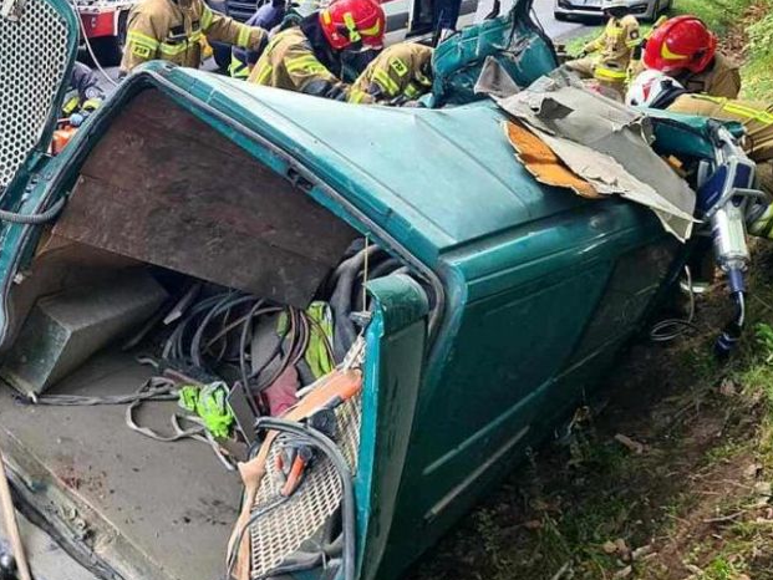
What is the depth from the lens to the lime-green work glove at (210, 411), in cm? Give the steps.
Opposite edges: (218, 381), (218, 441)
Actual size across the line of sight ≈ 19.2 cm
Apparent size = 441 - 381 = 60 px
Focal length ≈ 970 px
Distance = focal length × actual size / apparent size = 970 × 19.2 / 60 = 310.4 cm
